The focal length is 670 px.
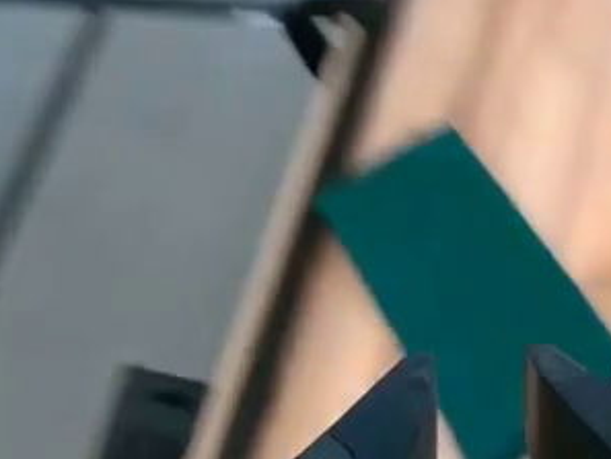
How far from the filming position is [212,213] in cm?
163.1

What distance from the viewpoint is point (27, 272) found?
180.0 cm

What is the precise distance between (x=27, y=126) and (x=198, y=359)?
967 millimetres

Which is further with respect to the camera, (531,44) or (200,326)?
(200,326)

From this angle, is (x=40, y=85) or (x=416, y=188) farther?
(x=40, y=85)

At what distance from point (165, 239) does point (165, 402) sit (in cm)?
90.6

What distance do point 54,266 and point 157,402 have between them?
3.560 ft

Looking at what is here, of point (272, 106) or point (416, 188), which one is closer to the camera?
point (416, 188)

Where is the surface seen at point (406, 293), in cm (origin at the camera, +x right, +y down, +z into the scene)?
(6.9, 4.4, 44.9)

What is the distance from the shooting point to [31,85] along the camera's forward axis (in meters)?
2.11

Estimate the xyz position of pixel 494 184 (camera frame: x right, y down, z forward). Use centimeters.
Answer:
(13.4, -3.2, 45.9)

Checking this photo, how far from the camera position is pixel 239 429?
46.6 cm

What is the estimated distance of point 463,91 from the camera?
512 millimetres

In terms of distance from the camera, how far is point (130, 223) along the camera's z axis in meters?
1.73

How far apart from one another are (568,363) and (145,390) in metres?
0.77

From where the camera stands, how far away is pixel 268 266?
0.51 meters

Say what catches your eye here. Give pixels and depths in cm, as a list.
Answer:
- green napkin (457,285): 43.9 cm

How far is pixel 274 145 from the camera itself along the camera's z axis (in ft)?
5.38
